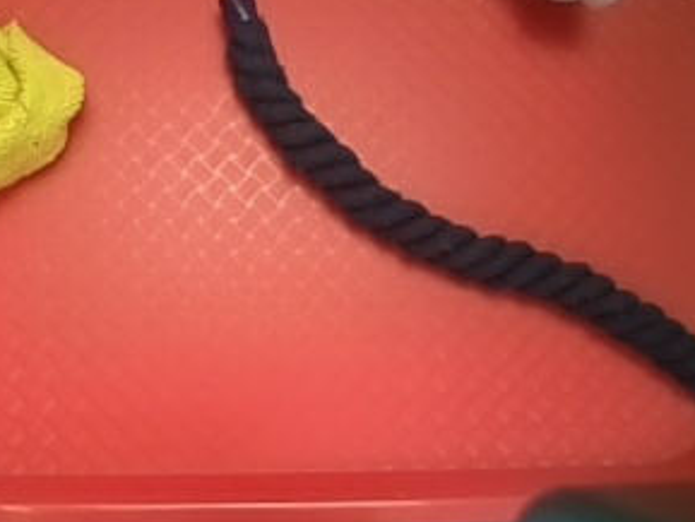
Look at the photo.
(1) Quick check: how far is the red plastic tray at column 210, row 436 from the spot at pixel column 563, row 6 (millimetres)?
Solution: I get 211mm.
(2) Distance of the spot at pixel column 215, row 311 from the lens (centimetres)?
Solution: Depth: 28.3cm.
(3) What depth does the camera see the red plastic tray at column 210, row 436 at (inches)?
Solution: Roughly 10.9in from the viewpoint.
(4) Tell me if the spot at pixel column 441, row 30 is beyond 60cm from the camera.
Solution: No
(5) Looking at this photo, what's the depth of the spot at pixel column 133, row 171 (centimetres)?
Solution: 28.5cm.
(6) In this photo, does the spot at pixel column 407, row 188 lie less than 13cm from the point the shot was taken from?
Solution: No
